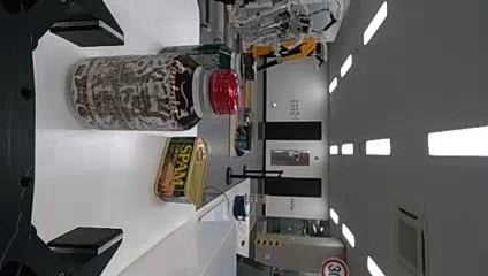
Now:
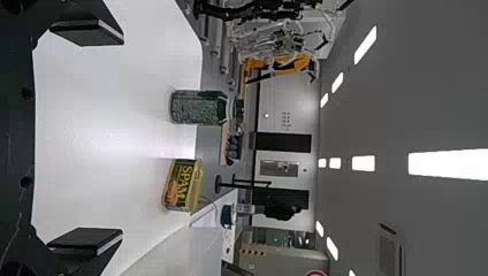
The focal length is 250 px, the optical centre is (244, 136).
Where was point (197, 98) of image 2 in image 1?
[192, 53]
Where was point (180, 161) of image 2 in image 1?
[176, 140]
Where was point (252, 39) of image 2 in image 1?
[256, 24]
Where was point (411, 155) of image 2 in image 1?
[431, 135]
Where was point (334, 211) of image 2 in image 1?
[348, 197]
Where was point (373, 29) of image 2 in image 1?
[383, 5]
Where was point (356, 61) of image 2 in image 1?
[365, 41]
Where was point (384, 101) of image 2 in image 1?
[399, 80]
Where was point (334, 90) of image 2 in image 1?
[343, 73]
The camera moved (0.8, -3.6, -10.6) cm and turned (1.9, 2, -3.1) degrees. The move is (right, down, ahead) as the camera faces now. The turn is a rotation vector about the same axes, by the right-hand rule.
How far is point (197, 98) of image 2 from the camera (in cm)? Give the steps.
Same point in image 1: (192, 53)
Lens distortion: small
Without the rotation = (192, 53) rotated by (-1.9, -2, 3.1) degrees = (188, 59)
Disparity in y = 59 - 98 = -39 px
Pixels from centre = 59 - 136 = -77 px
Depth = (focal length * move down - pixels from centre * move ahead) / disparity = (250 * (-3.6) - (-77) * (-10.6)) / (-39) = (-900 - 816.2) / (-39) = -1716.2 / (-39) = 44.0 cm
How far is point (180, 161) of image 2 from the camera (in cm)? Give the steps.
Same point in image 1: (176, 140)
Lens distortion: small
Without the rotation = (176, 140) rotated by (-1.9, -2, 3.1) degrees = (166, 144)
Disparity in y = 144 - 161 = -17 px
Pixels from centre = 144 - 136 = 8 px
Depth = (focal length * move down - pixels from centre * move ahead) / disparity = (250 * (-3.6) - 8 * (-10.6)) / (-17) = (-900 - (-84.8)) / (-17) = -815.2 / (-17) = 48.0 cm
